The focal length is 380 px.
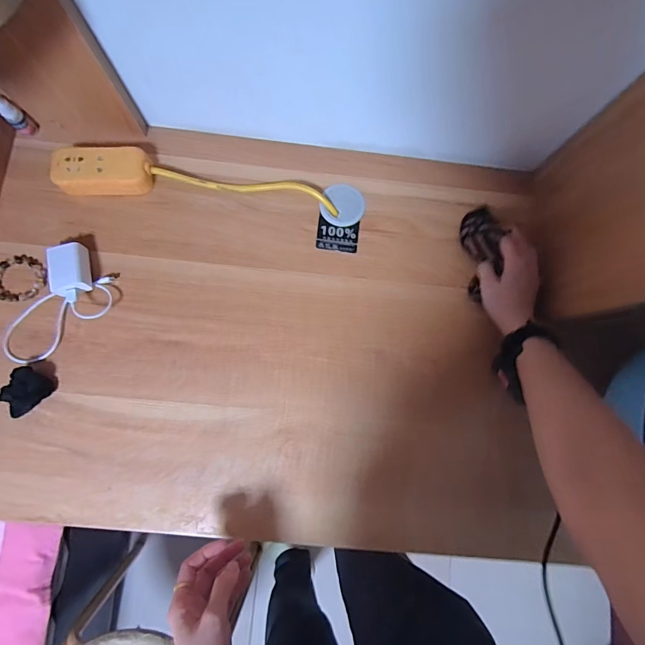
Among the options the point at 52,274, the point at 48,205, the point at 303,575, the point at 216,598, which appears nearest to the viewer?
the point at 216,598

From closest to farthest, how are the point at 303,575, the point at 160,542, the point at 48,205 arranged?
the point at 48,205 → the point at 303,575 → the point at 160,542

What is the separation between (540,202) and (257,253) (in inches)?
16.16

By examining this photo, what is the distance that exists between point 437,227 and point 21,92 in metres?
0.58

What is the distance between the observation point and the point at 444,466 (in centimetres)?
48.5

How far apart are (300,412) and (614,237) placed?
0.41m

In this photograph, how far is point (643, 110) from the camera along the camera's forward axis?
0.38m

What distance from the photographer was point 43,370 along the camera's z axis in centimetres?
48.5

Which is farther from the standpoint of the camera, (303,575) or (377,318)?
(303,575)

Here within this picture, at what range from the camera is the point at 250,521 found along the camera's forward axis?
18.90 inches

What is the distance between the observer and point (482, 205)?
55.4 centimetres

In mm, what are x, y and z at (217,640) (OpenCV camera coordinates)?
(-94, 285, 337)

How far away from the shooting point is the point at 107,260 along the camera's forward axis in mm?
518

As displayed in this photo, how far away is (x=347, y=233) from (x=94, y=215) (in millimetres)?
357

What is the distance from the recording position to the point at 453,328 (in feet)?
1.71

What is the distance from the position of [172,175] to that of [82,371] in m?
0.30

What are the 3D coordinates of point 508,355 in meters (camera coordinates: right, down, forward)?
(0.221, 0.040, 0.448)

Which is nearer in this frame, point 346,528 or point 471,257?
point 346,528

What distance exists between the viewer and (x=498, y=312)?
1.586 feet

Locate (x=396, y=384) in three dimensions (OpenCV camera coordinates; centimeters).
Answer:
(10.2, 8.4, 51.4)

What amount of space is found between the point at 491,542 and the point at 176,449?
0.40 metres

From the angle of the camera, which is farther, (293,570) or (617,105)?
(293,570)

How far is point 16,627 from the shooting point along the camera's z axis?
74.1 centimetres
